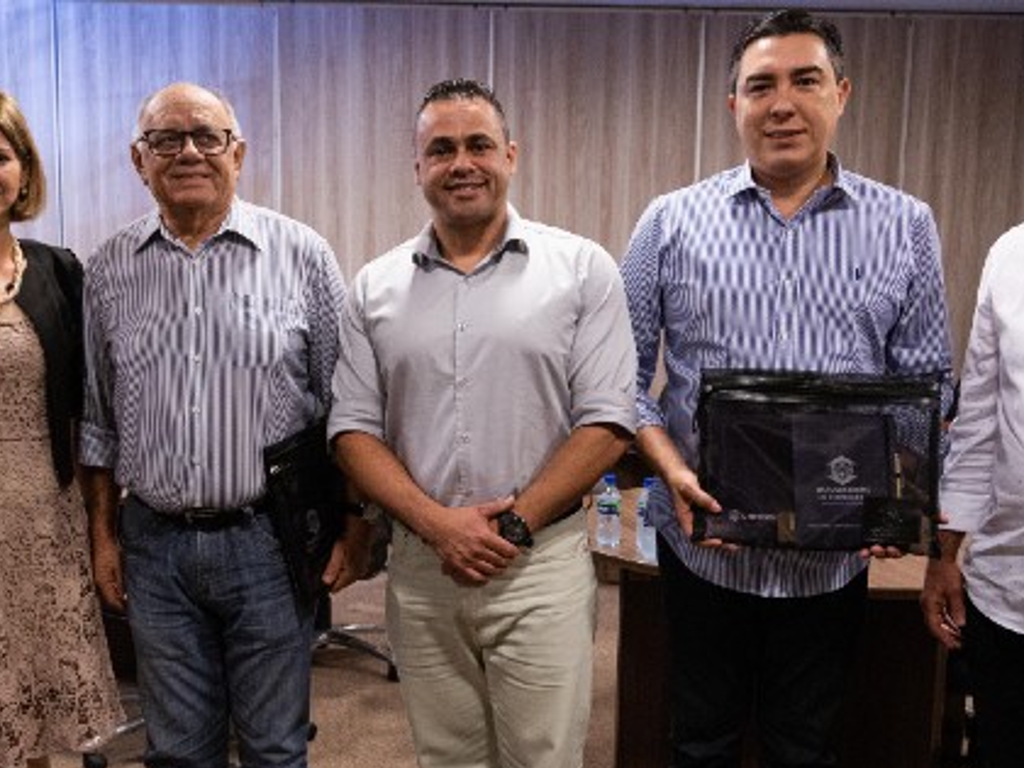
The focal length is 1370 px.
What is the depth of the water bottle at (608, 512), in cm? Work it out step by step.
Edge pixels: (608, 475), (608, 550)
True size: about 19.5 cm
Size in pixels = 550 - 475 = 75 px
Distance from the camera = focal length * true size / size in pixels = 1370 * 19.5 / 75 = 356.2 cm
